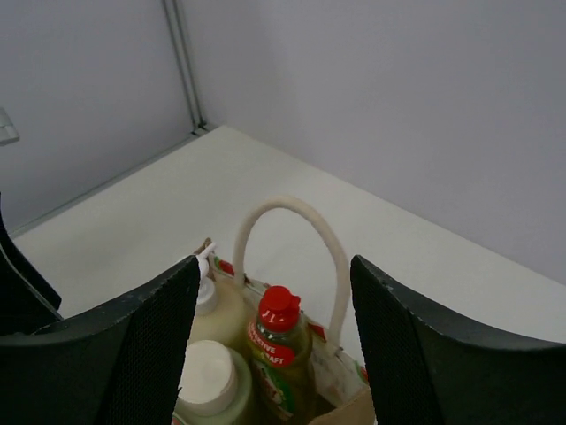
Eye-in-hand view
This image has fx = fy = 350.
the surface at x=34, y=24 z-depth: 0.572 m
the surface at x=329, y=310 depth (from camera): 0.471 m
which farther the surface at x=146, y=59 vs the surface at x=225, y=336: the surface at x=146, y=59
